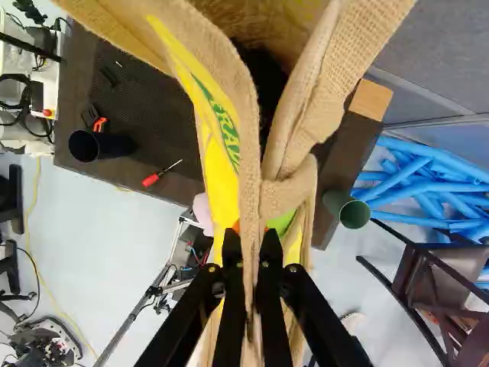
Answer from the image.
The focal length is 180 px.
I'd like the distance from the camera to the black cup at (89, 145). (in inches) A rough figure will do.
20 inches
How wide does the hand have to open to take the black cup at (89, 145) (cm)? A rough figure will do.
7 centimetres
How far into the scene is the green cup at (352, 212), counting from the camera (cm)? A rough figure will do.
55 centimetres
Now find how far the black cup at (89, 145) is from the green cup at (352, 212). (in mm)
783 millimetres
